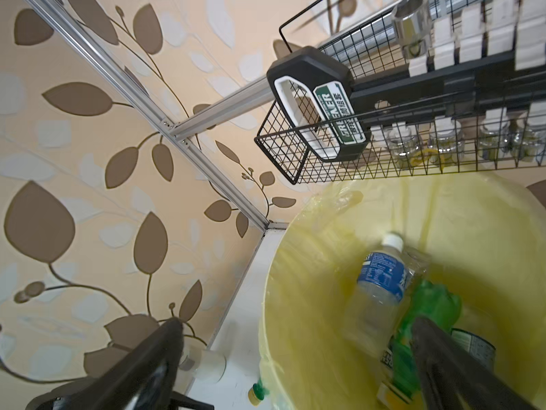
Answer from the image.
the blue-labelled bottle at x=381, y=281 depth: 33 centimetres
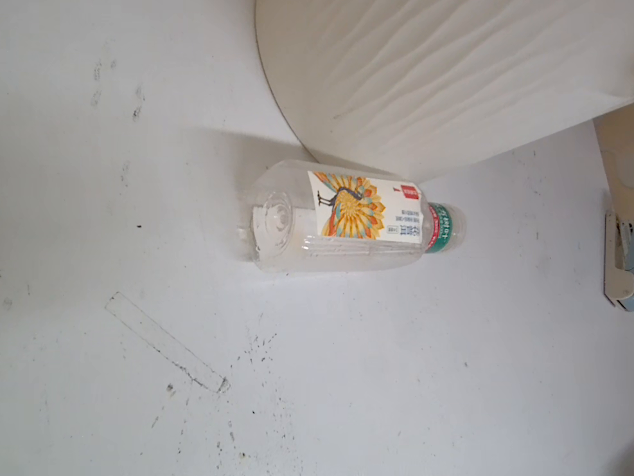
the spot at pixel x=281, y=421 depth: 28 centimetres
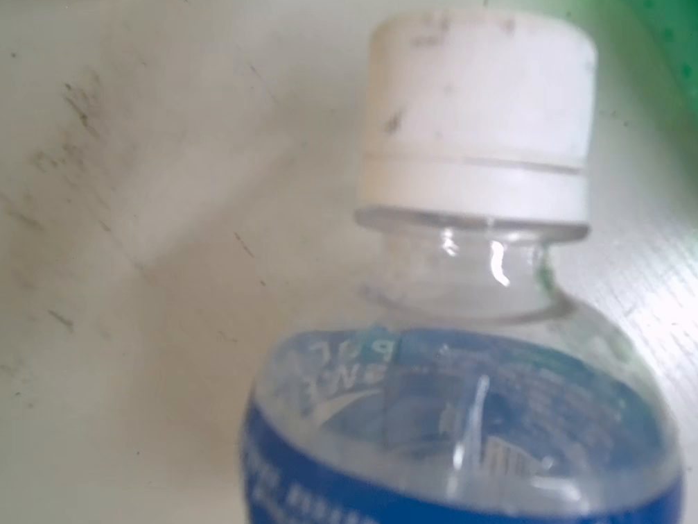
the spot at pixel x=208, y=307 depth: 13 centimetres
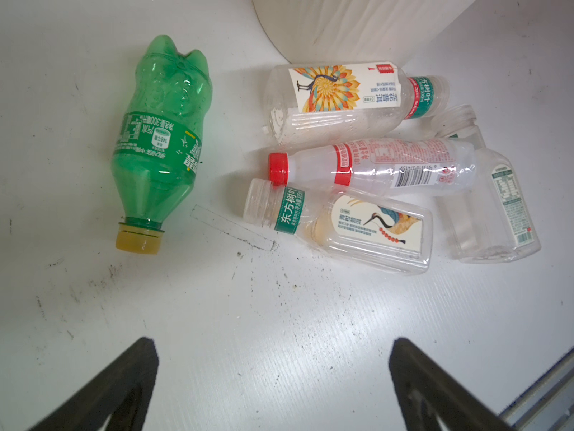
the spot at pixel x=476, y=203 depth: 26 centimetres
